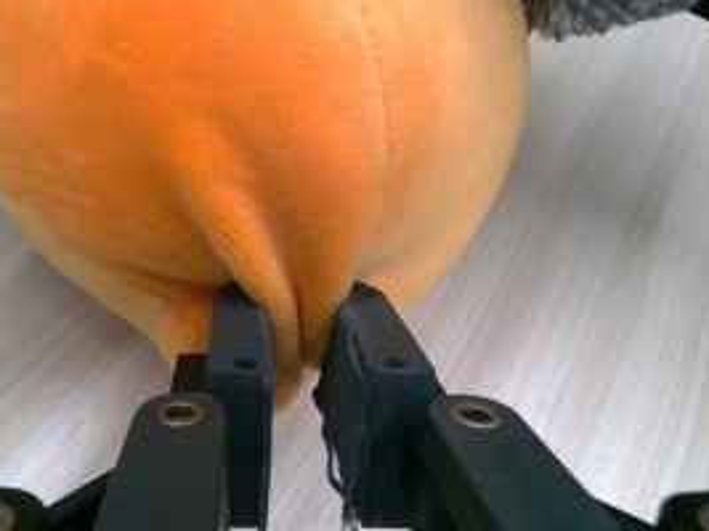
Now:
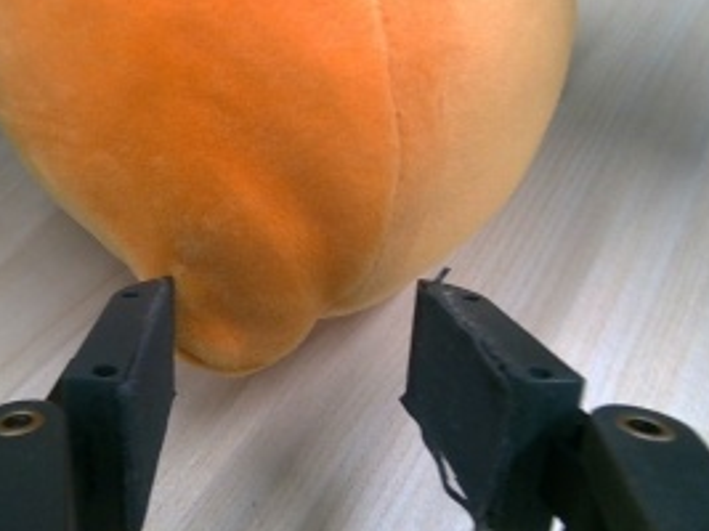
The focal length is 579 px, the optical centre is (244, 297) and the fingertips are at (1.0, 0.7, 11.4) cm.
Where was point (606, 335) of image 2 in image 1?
[540, 371]
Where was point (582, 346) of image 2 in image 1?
[518, 382]
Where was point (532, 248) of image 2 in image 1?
[476, 283]
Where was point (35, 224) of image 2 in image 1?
out of view
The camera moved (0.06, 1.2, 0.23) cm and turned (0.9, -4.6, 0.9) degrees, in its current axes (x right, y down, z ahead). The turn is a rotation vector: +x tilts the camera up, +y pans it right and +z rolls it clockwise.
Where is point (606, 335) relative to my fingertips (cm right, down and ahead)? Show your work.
Match in image 1: (540, 371)
Lens distortion: small
With the camera's turn undone = (540, 371) rotated by (-0.9, 4.6, -0.9) degrees = (603, 379)
Disparity in y = 379 - 335 = 44 px
Pixels from centre = 379 - 297 = 82 px
Depth = (focal length * move down - pixels from centre * move ahead) / disparity = (579 * 1.2 - 82 * 0.23) / 44 = (694.8 - 18.86) / 44 = 675.94 / 44 = 15.4 cm
Right of the camera = (x - centre x) * depth / focal length = (606 - 244) * 15.4 / 579 = 9.6 cm
Down from the camera = (y - centre y) * depth / focal length = (335 - 297) * 15.4 / 579 = 1.0 cm
From the fingertips = (right, down, depth) - fingertips = (9.6, 1.0, 15.4) - (1.0, 0.7, 11.4) = (8.6, 0.3, 4.0) cm
Between the fingers? no
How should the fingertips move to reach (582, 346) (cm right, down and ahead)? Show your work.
Match in image 1: (518, 382)
Lens distortion: small
With the camera's turn undone = (518, 382) rotated by (-0.9, 4.6, -0.9) degrees = (580, 390)
Disparity in y = 390 - 346 = 44 px
Pixels from centre = 390 - 297 = 93 px
Depth = (focal length * move down - pixels from centre * move ahead) / disparity = (579 * 1.2 - 93 * 0.23) / 44 = (694.8 - 21.39) / 44 = 673.41 / 44 = 15.3 cm
Right of the camera = (x - centre x) * depth / focal length = (582 - 244) * 15.3 / 579 = 8.9 cm
Down from the camera = (y - centre y) * depth / focal length = (346 - 297) * 15.3 / 579 = 1.3 cm
From the fingertips = (right, down, depth) - fingertips = (8.9, 1.3, 15.3) - (1.0, 0.7, 11.4) = (7.9, 0.6, 3.9) cm
Between the fingers? no
